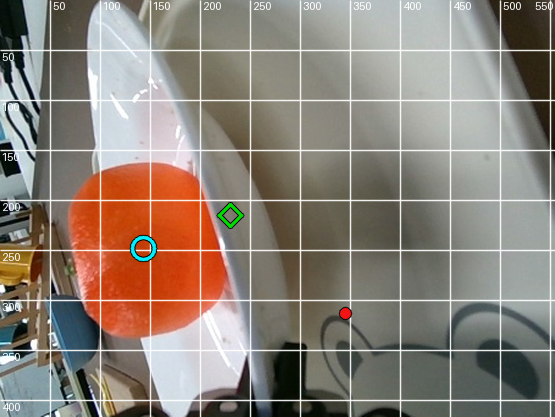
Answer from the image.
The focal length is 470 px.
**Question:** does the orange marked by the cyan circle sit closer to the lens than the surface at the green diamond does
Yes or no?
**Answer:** no

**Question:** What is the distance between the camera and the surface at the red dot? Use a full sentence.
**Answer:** The range from the camera to the surface at the red dot is 16.3 centimetres.

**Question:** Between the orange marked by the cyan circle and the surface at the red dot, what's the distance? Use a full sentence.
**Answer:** The distance of the orange marked by the cyan circle from the surface at the red dot is about 7.3 centimetres.

